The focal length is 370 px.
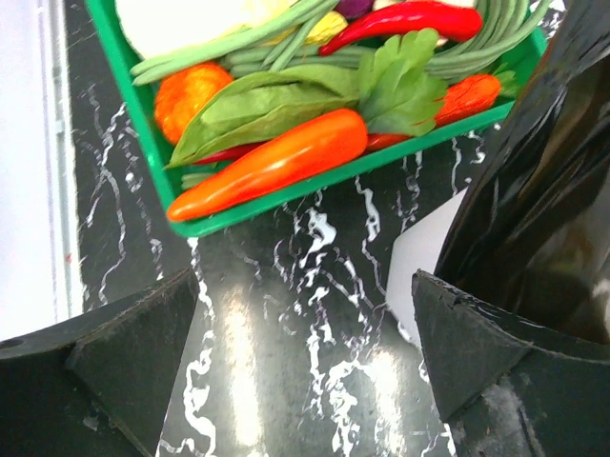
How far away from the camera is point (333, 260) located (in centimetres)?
37.2

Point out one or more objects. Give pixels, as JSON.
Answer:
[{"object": "bag", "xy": [535, 182]}, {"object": "bin wall", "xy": [426, 255]}]

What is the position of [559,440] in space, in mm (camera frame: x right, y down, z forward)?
(45, 37, 66)

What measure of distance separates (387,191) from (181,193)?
200 millimetres

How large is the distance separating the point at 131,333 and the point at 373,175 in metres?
0.319

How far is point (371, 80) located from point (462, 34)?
114mm

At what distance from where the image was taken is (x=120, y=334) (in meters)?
0.090

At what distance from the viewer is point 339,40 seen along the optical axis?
32.6 cm

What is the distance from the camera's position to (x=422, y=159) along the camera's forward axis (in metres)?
0.386

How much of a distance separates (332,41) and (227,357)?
0.309 m

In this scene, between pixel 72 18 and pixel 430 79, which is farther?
pixel 72 18

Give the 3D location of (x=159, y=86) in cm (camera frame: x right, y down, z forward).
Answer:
(-13.1, -13.0, 32.8)

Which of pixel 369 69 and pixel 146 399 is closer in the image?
pixel 146 399

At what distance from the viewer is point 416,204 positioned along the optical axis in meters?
0.382

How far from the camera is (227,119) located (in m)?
0.293

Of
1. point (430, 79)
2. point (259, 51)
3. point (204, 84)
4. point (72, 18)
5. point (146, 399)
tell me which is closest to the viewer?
point (146, 399)

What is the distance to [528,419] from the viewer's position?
71mm

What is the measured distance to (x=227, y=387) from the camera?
0.356 meters
